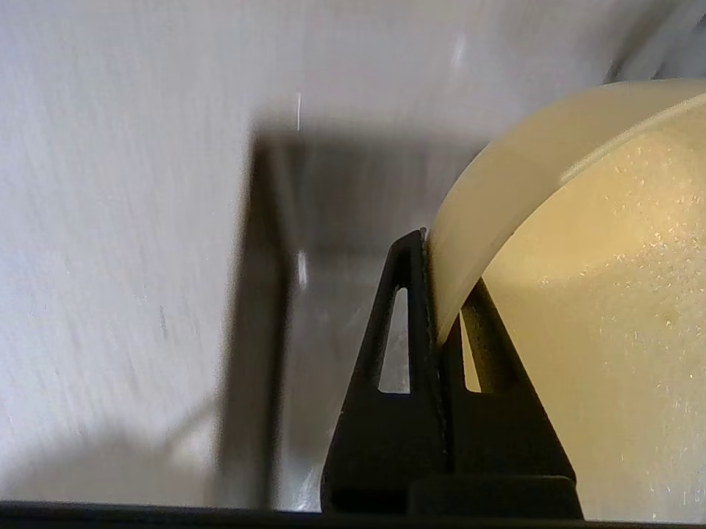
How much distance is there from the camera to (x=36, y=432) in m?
0.22

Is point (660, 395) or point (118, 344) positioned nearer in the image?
point (660, 395)

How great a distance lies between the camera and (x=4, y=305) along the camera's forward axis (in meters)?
0.23

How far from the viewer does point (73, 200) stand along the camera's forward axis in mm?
252

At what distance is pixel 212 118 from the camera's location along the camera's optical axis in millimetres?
279

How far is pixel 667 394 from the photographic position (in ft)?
0.54

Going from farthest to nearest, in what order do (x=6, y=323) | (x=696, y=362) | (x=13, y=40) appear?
(x=13, y=40), (x=6, y=323), (x=696, y=362)

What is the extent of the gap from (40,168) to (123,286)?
8.0cm

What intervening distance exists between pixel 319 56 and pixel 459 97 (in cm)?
10.6

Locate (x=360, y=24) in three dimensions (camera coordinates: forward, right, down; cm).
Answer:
(32.9, 0.6, -16.5)

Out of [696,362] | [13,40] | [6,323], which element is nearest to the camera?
[696,362]

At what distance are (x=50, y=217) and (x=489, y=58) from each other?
29.9cm

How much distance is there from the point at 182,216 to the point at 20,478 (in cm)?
14.1

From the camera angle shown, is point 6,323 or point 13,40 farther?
point 13,40

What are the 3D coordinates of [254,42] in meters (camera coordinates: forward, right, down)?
(0.298, -0.060, -0.137)

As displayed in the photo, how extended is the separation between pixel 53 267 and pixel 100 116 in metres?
0.09

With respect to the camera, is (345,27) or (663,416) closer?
(663,416)

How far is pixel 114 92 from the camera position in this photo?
278 mm

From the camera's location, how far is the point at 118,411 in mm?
239

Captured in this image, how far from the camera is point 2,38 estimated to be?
307 mm

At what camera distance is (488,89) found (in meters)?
0.35

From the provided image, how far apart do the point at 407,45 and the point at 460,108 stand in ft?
0.19

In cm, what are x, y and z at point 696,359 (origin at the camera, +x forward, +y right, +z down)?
(16.2, 12.2, 3.4)
